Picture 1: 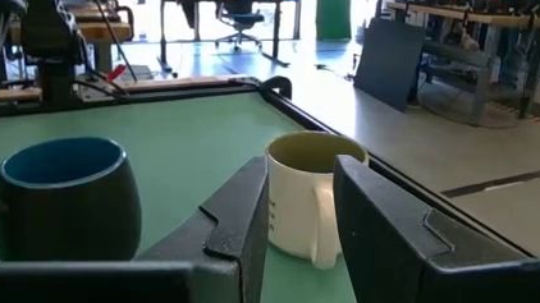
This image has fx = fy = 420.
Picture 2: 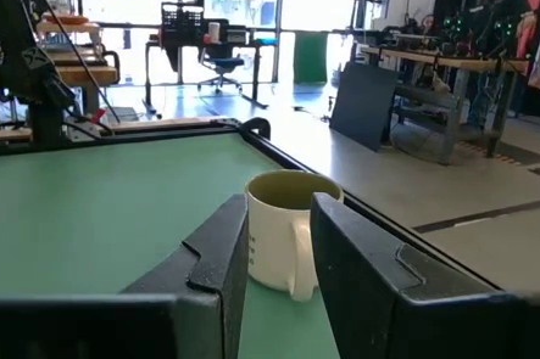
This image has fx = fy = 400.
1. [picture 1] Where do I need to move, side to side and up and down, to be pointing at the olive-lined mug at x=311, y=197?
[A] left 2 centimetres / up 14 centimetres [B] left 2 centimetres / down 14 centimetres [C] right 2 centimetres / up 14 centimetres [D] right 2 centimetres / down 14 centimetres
[D]
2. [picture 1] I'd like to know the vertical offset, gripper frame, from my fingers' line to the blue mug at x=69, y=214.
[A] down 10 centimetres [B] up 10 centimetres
[A]
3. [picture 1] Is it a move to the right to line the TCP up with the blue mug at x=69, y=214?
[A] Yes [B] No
[B]
